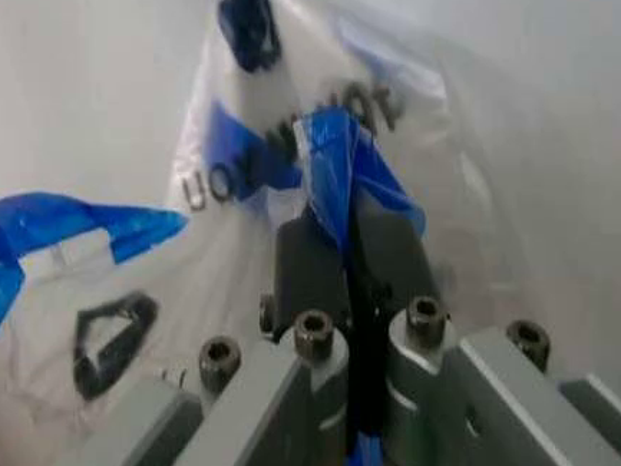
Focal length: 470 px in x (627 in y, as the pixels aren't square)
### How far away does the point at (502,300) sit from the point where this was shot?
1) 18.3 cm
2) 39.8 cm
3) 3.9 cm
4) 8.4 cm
2)

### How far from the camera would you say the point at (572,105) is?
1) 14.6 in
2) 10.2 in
1)

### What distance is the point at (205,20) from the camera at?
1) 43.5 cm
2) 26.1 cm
1)

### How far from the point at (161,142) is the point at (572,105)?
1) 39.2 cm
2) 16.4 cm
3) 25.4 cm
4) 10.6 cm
1)

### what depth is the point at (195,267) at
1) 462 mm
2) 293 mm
1)

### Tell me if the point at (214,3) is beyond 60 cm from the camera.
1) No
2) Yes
1)

